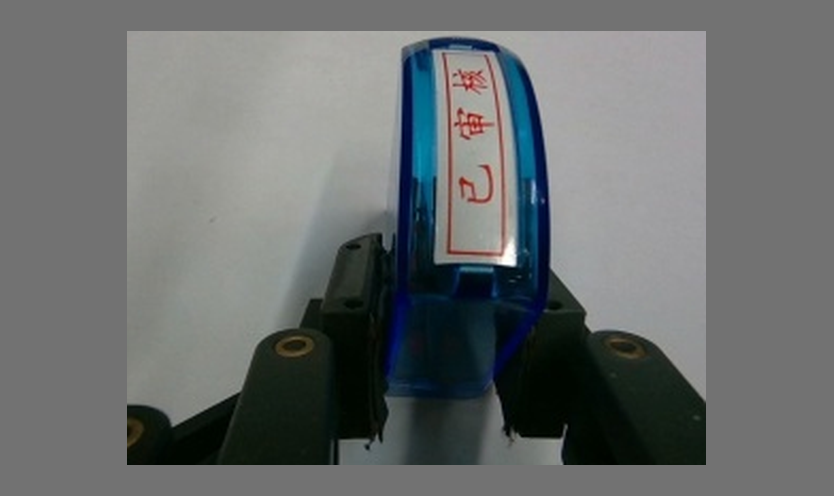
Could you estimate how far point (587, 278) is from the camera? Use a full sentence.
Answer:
The estimated depth of point (587, 278) from the camera is 4.9 inches.
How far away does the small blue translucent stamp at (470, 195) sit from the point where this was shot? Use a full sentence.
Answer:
The depth at the small blue translucent stamp at (470, 195) is 2.2 inches.
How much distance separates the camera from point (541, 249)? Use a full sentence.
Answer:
The distance from the camera to point (541, 249) comes out to 2.2 inches.
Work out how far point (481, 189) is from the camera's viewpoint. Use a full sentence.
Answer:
The camera sees point (481, 189) at a depth of 2.2 inches.
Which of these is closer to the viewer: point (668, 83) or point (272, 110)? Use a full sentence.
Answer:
Between point (668, 83) and point (272, 110), the one that comes first in depth is point (272, 110).
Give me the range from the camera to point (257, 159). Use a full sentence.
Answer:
From the viewpoint of this photo, point (257, 159) is 5.0 inches away.
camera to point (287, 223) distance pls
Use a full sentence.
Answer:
The picture puts point (287, 223) at a depth of 4.7 inches.
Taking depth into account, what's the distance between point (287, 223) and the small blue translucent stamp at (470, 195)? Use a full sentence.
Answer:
Between point (287, 223) and the small blue translucent stamp at (470, 195), the distance is 3.0 inches.
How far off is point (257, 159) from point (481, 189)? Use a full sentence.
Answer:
The distance separating point (481, 189) and point (257, 159) is roughly 3.6 inches.
